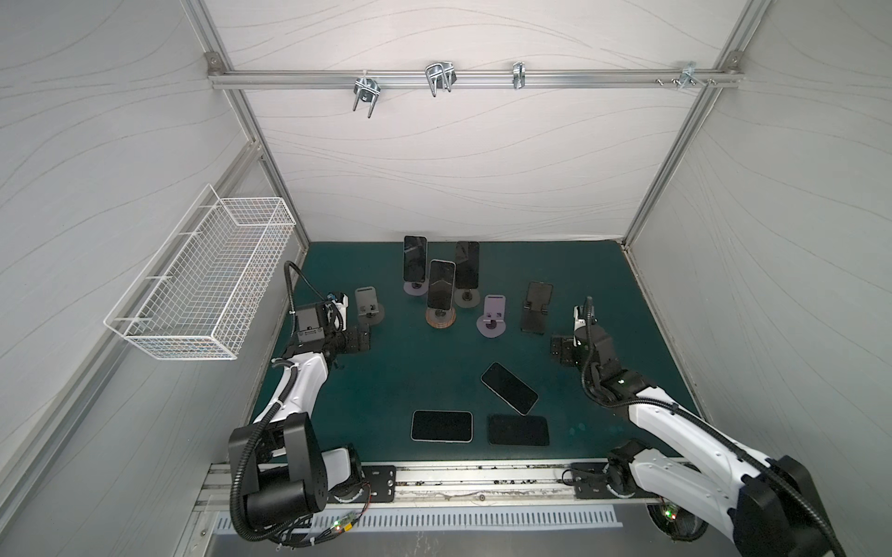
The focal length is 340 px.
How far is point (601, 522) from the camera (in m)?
0.714
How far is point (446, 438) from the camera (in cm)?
80.5
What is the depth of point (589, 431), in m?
0.833
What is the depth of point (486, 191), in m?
1.119
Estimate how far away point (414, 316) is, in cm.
104.4
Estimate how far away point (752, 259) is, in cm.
76.7
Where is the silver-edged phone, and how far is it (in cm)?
(518, 394), 89.4 cm
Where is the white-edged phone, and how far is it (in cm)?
(434, 425), 82.5 cm
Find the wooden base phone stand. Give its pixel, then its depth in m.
(439, 318), 1.038 m
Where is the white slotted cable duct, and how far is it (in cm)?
(356, 521), 70.2 cm
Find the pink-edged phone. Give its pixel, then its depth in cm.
(442, 275), 94.4 cm
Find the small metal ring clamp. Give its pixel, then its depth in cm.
(519, 77), 80.4 cm
